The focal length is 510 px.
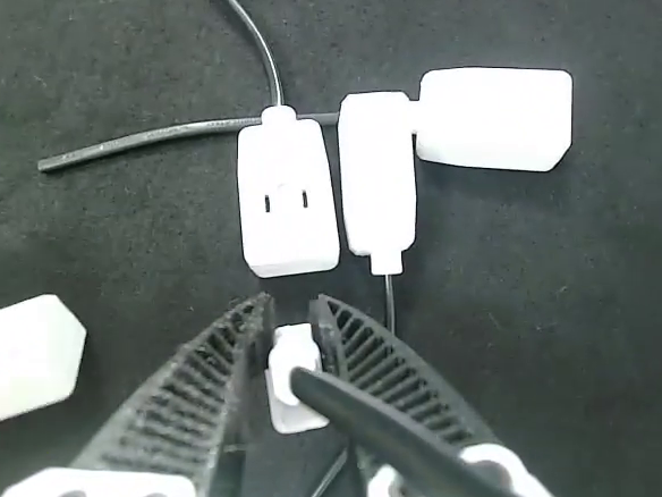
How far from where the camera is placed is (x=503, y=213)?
0.18 m

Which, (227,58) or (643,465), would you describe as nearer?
(643,465)

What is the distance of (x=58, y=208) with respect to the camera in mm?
182

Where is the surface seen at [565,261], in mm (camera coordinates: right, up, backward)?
(80, -4, -178)

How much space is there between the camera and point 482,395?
0.555ft

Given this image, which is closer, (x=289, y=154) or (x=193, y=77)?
(x=289, y=154)

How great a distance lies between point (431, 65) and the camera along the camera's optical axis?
19.3 centimetres

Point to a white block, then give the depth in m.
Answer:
(376,183), 0.156 m

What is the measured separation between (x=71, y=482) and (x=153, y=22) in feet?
0.57

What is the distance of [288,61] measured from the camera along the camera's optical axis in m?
0.19

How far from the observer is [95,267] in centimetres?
17.8

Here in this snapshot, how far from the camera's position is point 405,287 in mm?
176

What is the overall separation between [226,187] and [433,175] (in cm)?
7.4

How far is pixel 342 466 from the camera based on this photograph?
6.47 inches

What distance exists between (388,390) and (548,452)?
0.322 ft

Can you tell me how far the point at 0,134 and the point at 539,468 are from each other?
0.714 feet

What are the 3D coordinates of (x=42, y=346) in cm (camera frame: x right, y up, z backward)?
(-8.3, -2.8, -15.0)

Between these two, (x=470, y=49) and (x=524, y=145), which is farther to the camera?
(x=470, y=49)
